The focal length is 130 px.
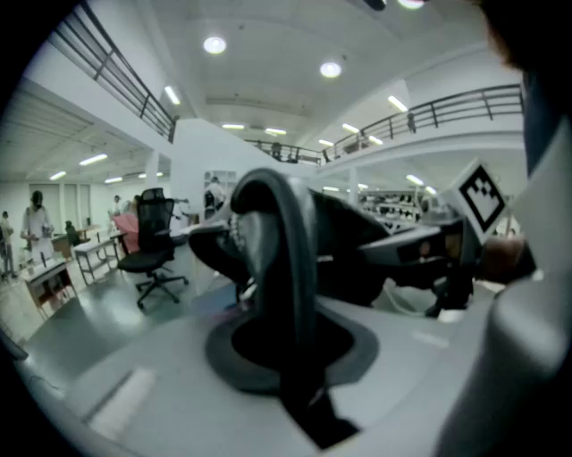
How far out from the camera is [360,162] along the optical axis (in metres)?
3.539

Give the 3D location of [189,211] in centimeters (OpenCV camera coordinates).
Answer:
(-263.4, -46.6, 317.2)

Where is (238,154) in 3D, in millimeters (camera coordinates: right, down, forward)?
(-1397, -2121, 3426)

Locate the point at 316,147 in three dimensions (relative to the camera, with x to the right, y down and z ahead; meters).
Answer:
(1.478, -4.098, 6.077)

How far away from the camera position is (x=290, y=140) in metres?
6.392

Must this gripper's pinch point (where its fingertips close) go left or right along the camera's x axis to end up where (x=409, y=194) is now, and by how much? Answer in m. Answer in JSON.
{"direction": "right", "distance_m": 3.055}

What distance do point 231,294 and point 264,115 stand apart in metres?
7.263

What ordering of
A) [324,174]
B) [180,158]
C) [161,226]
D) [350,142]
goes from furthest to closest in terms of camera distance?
[324,174] > [350,142] > [180,158] > [161,226]

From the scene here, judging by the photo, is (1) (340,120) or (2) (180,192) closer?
(2) (180,192)

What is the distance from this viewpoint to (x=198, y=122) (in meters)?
2.895

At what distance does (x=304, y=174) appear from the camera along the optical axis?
576.3 cm

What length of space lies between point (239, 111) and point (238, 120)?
0.603m

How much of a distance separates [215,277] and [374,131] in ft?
18.484

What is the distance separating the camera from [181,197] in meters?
3.063

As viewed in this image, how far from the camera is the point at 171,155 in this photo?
280.2 cm

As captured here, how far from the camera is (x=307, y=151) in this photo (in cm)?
595.4

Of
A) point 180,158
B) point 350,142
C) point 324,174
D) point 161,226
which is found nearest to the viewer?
point 161,226

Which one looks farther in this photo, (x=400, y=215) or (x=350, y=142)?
(x=350, y=142)

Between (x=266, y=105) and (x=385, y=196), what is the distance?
595.7cm

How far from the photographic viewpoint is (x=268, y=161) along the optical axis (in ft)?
12.416

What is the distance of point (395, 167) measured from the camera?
10.017ft

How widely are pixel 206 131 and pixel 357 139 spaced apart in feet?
15.787

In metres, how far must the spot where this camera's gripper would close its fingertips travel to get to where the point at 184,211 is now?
3.864

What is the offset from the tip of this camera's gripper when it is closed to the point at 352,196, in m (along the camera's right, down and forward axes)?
(2.093, -1.098, 3.921)

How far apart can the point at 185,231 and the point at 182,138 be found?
384.7cm

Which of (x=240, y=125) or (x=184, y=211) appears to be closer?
(x=184, y=211)
